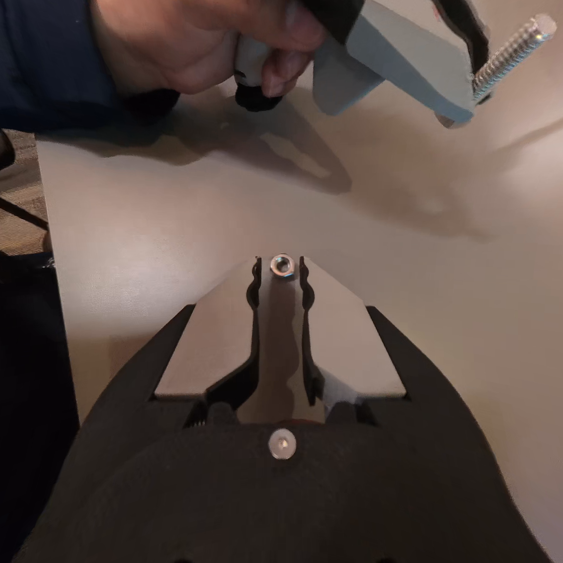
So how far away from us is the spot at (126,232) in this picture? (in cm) About 18 cm.
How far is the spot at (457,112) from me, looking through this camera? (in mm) About 104 mm.
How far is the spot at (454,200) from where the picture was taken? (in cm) About 19 cm.
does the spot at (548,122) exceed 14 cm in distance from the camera Yes.
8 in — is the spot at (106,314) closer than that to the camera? Yes.
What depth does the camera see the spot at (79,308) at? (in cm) About 16 cm.
